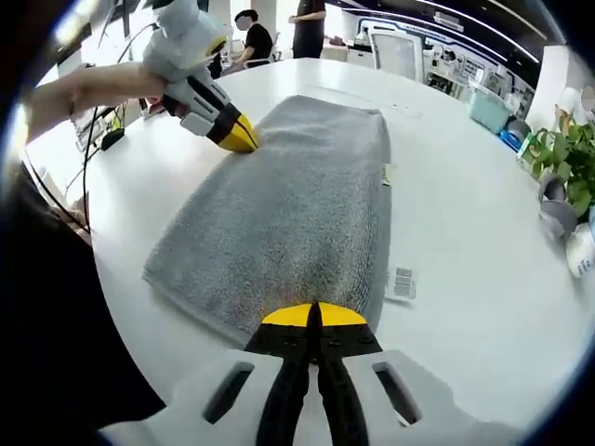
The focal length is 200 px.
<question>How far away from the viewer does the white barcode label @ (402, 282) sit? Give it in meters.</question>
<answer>approx. 0.132 meters</answer>
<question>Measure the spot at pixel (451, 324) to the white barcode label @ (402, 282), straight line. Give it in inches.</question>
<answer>approx. 2.4 inches</answer>
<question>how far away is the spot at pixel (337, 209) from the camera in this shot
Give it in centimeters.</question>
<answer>approx. 15.6 centimeters</answer>
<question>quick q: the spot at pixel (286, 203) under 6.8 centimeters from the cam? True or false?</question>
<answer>false</answer>
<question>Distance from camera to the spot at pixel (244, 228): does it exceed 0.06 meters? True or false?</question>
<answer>true</answer>
